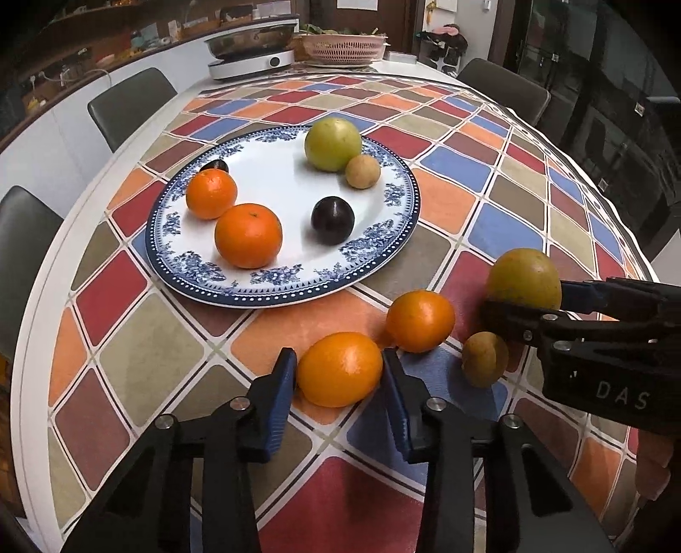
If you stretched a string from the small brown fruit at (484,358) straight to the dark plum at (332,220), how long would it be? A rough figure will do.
approx 0.11 m
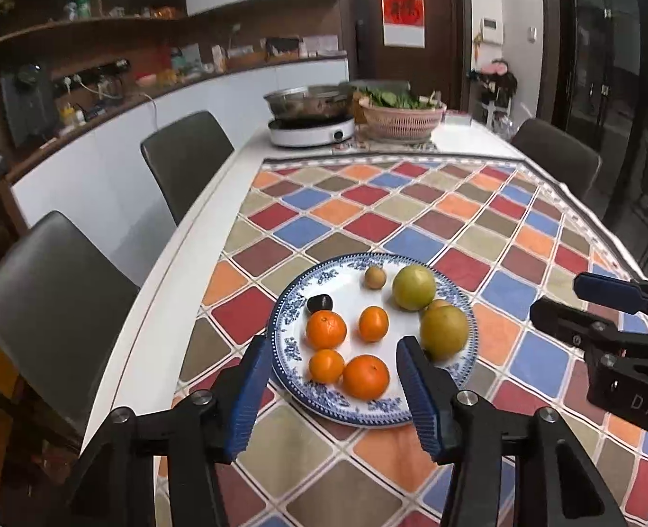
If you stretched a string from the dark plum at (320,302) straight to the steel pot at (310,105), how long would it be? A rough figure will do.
approx 0.58 m
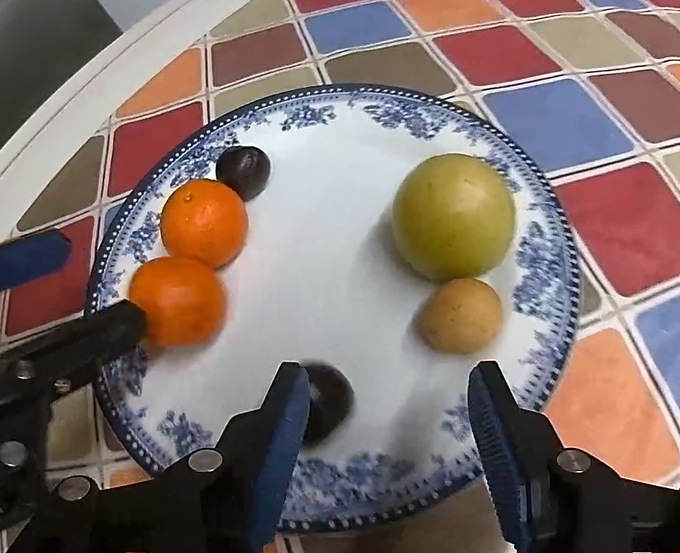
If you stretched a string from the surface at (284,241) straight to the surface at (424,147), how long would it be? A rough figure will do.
approx 0.08 m
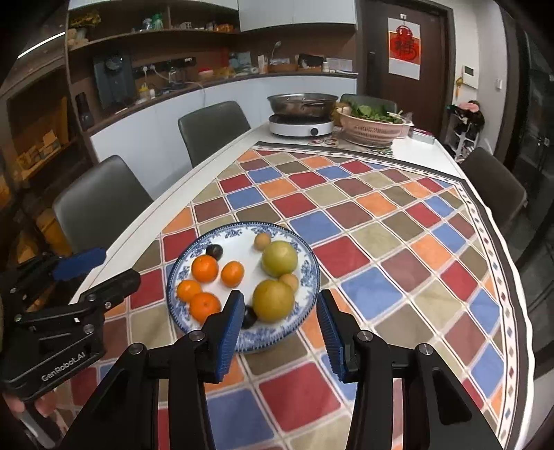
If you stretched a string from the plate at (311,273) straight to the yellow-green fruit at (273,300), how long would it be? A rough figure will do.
approx 0.08 m
